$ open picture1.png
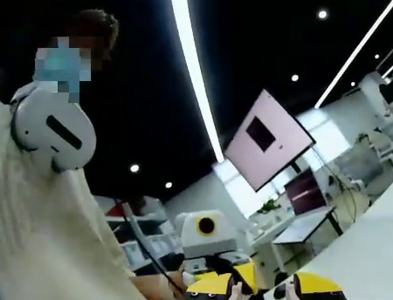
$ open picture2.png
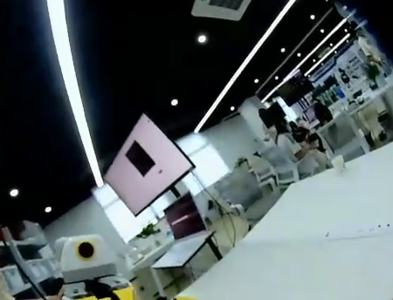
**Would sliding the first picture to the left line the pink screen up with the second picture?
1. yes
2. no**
1.

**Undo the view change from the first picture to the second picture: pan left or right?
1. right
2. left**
2.

